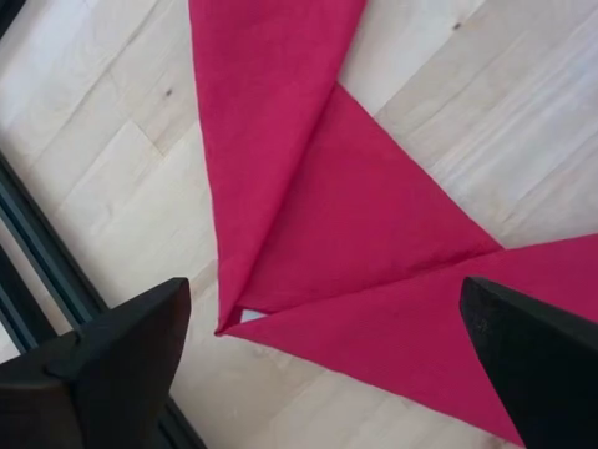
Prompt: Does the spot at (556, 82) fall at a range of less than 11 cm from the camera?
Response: no

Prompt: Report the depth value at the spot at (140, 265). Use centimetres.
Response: 30.3 cm

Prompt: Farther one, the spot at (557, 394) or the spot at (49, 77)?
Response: the spot at (49, 77)

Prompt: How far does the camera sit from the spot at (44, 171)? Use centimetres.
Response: 33.7 cm

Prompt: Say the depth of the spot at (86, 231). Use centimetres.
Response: 32.0 cm

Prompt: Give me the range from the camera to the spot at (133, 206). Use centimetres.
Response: 30.7 cm

